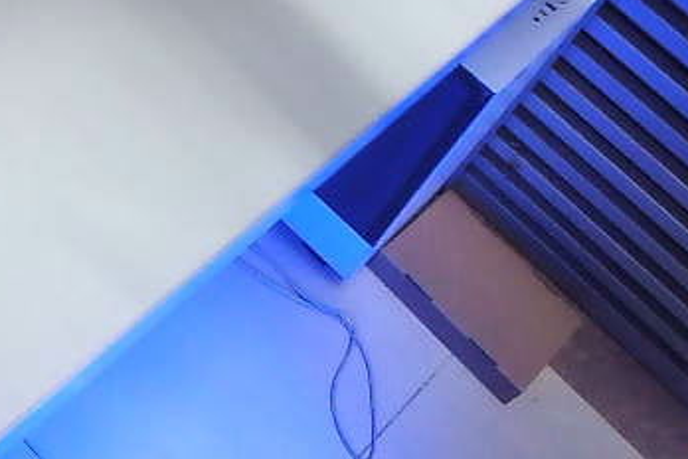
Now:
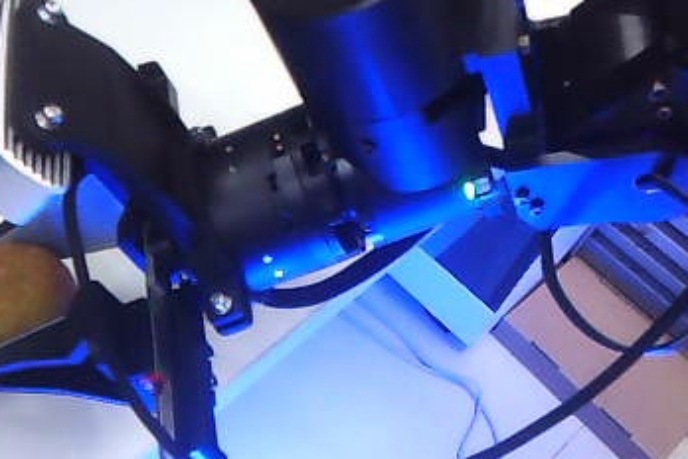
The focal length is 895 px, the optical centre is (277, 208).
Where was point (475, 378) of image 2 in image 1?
[351, 311]
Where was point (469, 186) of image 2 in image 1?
moved
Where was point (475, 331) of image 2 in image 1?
[352, 264]
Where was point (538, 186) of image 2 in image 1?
moved
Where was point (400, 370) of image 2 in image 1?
[277, 305]
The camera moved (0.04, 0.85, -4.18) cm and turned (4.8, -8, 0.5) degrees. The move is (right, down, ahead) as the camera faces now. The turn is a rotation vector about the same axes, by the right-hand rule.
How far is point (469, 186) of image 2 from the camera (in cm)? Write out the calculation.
Match in image 1: it moved, so can't triangulate
Depth by eye: about 27.2 cm
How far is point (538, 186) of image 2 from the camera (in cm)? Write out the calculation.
Match in image 1: it moved, so can't triangulate
Depth by eye: about 26.7 cm
